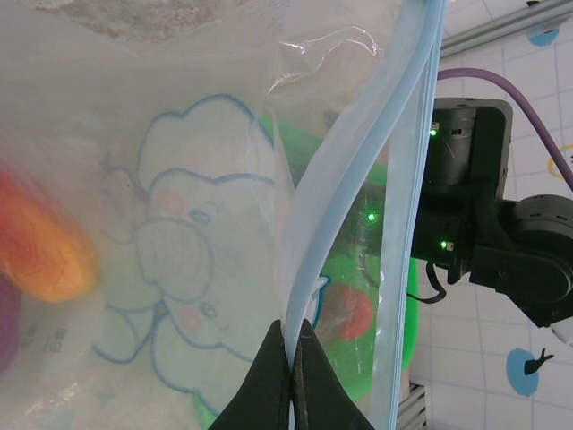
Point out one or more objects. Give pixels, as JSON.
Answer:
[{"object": "clear bag", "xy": [179, 269]}]

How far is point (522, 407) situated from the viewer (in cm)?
64.0

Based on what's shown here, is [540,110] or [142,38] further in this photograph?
[540,110]

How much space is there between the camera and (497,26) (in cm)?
69.4

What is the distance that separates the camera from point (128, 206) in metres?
0.288

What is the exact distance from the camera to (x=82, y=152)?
0.280 metres

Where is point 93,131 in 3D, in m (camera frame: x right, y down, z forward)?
(-0.158, -0.070, 0.287)

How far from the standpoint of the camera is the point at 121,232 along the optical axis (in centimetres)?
28.2

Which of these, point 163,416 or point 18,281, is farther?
point 163,416

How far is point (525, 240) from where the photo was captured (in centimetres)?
21.9

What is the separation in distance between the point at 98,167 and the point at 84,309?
113 millimetres

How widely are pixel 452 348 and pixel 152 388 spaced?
64.7 cm

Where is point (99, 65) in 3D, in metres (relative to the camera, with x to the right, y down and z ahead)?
(-0.157, -0.128, 0.294)

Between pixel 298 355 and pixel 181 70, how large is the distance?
33.0 centimetres

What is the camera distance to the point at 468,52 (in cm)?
75.2

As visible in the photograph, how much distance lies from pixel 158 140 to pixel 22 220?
0.120m

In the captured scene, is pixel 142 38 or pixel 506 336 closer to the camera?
pixel 142 38

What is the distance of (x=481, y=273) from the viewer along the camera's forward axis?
0.231m
